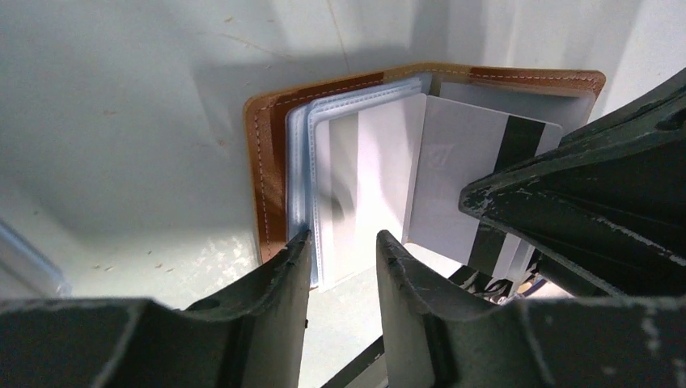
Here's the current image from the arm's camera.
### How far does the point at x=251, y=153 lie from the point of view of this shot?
Somewhere near 4.8 inches.

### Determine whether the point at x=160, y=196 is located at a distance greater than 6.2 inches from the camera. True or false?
false

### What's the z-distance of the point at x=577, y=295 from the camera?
Roughly 12.2 inches from the viewpoint.

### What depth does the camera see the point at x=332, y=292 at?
7.6 inches.

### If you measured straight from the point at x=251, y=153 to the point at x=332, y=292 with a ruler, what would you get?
About 4.0 inches apart.

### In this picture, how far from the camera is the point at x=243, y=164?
4.9 inches from the camera.

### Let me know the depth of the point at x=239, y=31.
Estimated at 4.1 inches.

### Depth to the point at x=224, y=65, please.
I'd say 4.1 inches.

